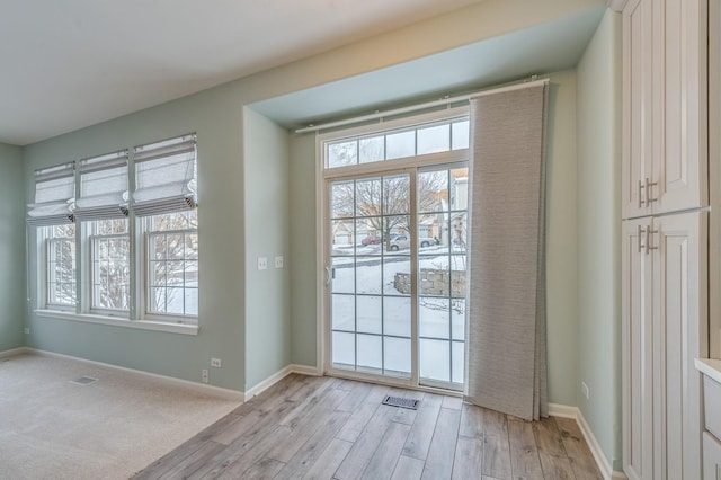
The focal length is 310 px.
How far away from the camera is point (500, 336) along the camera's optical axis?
2.30 metres

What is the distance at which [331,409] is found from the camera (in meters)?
2.43

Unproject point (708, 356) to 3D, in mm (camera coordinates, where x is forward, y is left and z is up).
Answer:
(1074, -1202, -403)

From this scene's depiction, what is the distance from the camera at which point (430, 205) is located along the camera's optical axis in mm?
2689

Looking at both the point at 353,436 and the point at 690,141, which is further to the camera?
the point at 353,436

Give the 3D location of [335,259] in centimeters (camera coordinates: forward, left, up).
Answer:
(305, 25, -19)

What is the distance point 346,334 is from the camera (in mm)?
3020

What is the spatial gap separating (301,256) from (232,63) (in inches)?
68.7

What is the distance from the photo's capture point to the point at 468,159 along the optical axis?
8.20 feet

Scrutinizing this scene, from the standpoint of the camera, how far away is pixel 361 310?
9.71 ft

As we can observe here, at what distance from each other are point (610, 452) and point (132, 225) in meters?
4.17

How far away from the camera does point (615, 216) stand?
1.63 meters

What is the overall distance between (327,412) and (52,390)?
2614mm

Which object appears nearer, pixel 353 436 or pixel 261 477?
pixel 261 477

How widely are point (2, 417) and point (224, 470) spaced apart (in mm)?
2076

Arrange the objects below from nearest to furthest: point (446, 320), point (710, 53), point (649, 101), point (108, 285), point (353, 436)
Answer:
1. point (710, 53)
2. point (649, 101)
3. point (353, 436)
4. point (446, 320)
5. point (108, 285)

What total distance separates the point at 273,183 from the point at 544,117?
2.29 meters

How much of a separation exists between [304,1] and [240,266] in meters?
1.94

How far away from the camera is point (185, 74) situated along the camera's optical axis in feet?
8.32

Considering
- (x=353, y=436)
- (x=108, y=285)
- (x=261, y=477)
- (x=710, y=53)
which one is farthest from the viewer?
(x=108, y=285)

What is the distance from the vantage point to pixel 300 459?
6.11ft

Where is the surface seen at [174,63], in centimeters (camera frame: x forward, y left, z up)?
(237, 142, 135)

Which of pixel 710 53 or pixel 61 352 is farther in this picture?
pixel 61 352
